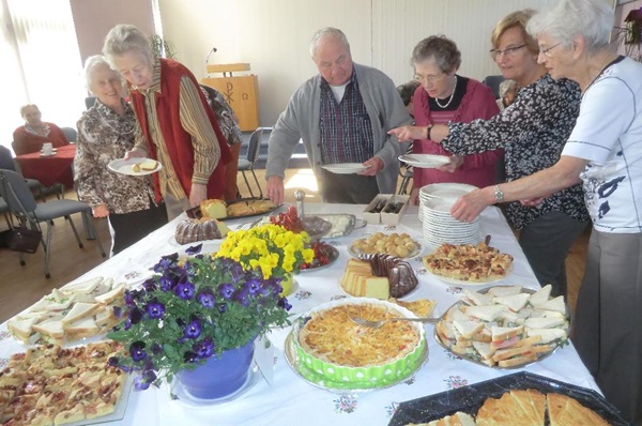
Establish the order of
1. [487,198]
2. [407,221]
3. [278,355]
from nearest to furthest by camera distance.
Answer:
[278,355] → [487,198] → [407,221]

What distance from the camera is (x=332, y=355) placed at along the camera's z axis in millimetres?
977

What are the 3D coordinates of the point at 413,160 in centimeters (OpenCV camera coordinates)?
(42, -24, 207)

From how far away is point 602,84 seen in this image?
1345 mm

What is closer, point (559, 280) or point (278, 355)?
point (278, 355)

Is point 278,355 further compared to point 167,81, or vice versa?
point 167,81

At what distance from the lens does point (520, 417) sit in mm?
807

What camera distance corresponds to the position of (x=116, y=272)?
161 centimetres

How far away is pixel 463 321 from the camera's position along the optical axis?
1.06 metres

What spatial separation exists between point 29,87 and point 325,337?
673 centimetres

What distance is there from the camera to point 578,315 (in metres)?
1.75

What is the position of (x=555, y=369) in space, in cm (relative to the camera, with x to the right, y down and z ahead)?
(51, 34, 98)

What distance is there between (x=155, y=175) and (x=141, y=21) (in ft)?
22.0

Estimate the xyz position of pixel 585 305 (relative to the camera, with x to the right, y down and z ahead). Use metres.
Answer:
(1.00, 0.35, 1.71)

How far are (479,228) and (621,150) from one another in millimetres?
578

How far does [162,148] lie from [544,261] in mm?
1839

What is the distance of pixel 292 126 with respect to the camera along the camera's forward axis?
2.61 m

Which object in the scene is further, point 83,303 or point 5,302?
point 5,302

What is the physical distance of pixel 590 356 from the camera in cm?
177

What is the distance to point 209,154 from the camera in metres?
2.14

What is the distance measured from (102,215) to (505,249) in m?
1.90

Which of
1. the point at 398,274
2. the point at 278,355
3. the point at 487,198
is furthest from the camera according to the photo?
the point at 487,198

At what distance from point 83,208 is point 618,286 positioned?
398cm
